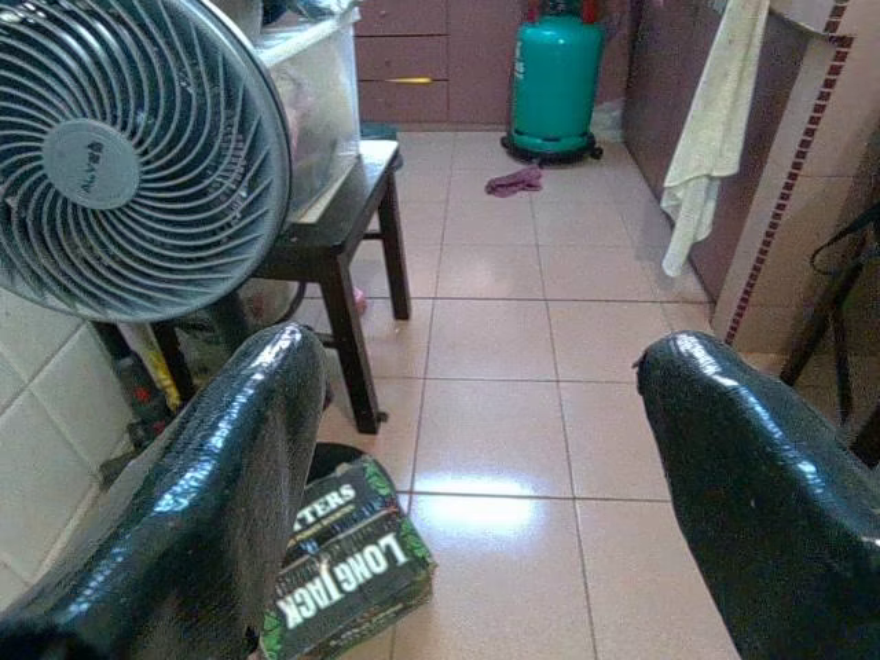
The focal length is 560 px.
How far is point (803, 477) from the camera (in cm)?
6.0
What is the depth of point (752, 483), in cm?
6.7
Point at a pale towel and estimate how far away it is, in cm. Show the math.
Location: (710, 143)
Opposite edges: (685, 126), (741, 145)
Size in the image = √((741 − 685)² + (145 − 126)²) = 59 px
Real size ≈ 10.8 cm
Depth = focal length × real size / size in the image = 560 × 10.8 / 59 = 102.5 cm
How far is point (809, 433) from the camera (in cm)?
6.5
